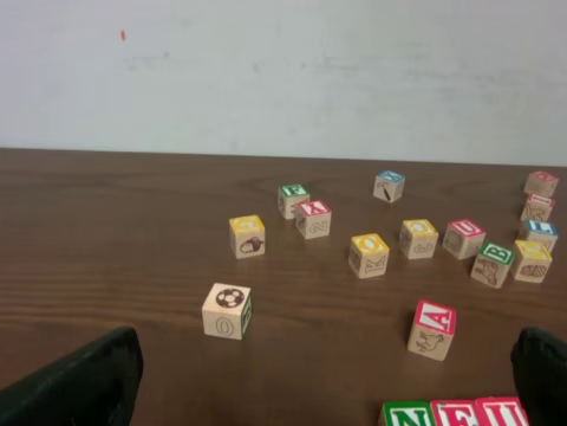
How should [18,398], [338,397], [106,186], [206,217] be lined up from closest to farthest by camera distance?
[18,398], [338,397], [206,217], [106,186]

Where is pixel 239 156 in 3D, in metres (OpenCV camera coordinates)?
(-0.068, -0.089, 0.622)

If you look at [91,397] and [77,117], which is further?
[77,117]

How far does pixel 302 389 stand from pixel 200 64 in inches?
18.26

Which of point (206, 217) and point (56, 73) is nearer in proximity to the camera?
point (206, 217)

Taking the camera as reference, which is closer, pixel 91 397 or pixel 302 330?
pixel 91 397

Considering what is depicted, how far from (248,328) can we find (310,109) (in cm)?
38.0

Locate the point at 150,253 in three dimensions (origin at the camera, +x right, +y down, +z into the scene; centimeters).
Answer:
(-13.2, 4.1, 40.1)

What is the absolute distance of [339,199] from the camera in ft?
1.67

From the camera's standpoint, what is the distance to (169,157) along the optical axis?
60.9 cm

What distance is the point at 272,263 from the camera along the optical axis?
38.9cm

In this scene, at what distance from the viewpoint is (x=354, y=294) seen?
0.35 metres

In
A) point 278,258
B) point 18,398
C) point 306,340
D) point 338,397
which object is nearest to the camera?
point 18,398

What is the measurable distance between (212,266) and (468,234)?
10.38 inches

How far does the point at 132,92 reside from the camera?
0.58 meters

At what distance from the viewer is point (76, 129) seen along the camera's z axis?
2.014 ft

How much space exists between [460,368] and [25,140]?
26.28 inches

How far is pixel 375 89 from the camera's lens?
574 mm

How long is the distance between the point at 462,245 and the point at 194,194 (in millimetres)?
332

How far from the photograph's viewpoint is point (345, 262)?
392mm

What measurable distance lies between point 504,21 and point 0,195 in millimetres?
708

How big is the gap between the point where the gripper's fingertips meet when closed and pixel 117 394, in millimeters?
48

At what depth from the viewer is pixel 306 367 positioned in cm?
28.5

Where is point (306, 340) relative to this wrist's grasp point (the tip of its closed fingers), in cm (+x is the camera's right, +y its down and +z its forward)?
(1.0, 6.8, 21.2)

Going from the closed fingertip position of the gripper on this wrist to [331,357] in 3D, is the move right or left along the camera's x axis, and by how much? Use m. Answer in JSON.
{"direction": "right", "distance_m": 0.028}

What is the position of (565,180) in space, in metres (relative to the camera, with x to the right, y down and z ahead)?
(0.463, -0.054, 0.581)

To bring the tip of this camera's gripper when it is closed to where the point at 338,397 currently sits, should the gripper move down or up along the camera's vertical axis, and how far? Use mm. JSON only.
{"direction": "down", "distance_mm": 94}
